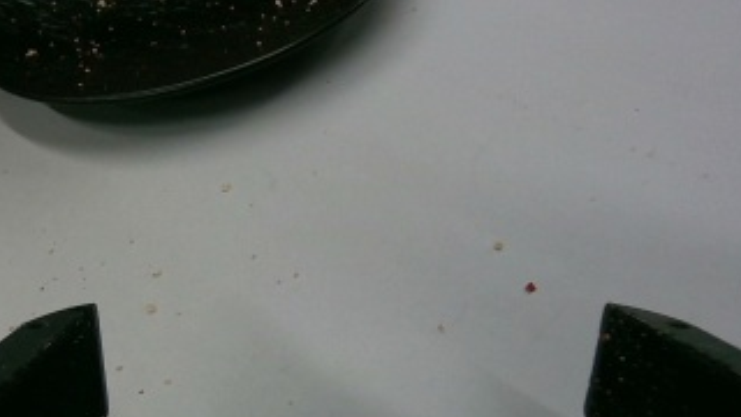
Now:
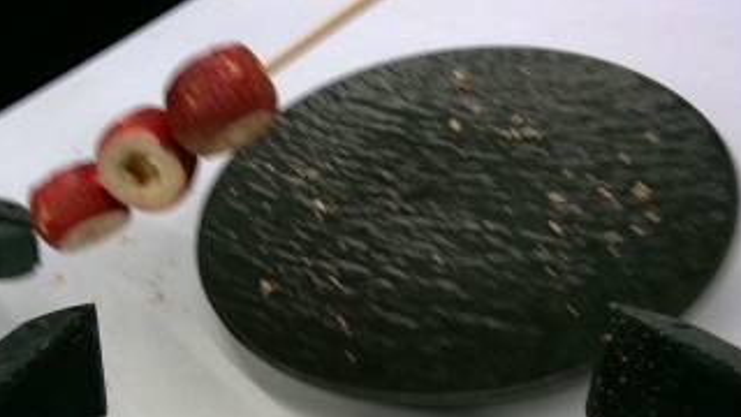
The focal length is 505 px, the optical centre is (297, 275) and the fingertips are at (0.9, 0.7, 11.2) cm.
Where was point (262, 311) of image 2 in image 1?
[23, 67]
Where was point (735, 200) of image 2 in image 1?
out of view
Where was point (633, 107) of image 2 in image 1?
out of view
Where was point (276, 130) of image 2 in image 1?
out of view
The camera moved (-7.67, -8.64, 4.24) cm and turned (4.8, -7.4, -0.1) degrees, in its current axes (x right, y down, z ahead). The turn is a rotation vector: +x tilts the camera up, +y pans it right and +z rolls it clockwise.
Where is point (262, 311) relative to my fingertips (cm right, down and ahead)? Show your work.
Match in image 1: (23, 67)
Lens distortion: small
Corrected for the turn = (23, 67) rotated by (-4.8, 7.4, 0.1) degrees = (109, 125)
Parallax in y = 125 - 311 = -186 px
Pixels from centre = 125 - 275 = -150 px
Depth = (focal length * move down - pixels from centre * move ahead) / parallax = (505 * (-8.64) - (-150) * 4.24) / (-186) = (-4363.2 - (-636)) / (-186) = -3727.2 / (-186) = 20.0 cm
Right of the camera = (x - centre x) * depth / focal length = (262 - 297) * 20.0 / 505 = -1.4 cm
Down from the camera = (y - centre y) * depth / focal length = (311 - 275) * 20.0 / 505 = 1.4 cm
From the fingertips = (right, down, depth) - fingertips = (-1.4, 1.4, 20.0) - (0.9, 0.7, 11.2) = (-2.3, 0.7, 8.8) cm
Is that point where the fingertips would close? no
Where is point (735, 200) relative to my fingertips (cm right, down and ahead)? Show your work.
Match in image 1: out of view, so can't triangulate
Depth: about 16.3 cm
Right of the camera: about 14.3 cm
Down from the camera: about -2.4 cm
From the fingertips = (right, down, depth) - fingertips = (14.3, -2.4, 16.3) - (0.9, 0.7, 11.2) = (13.4, -3.1, 5.1) cm
Is that point where the fingertips would close? no
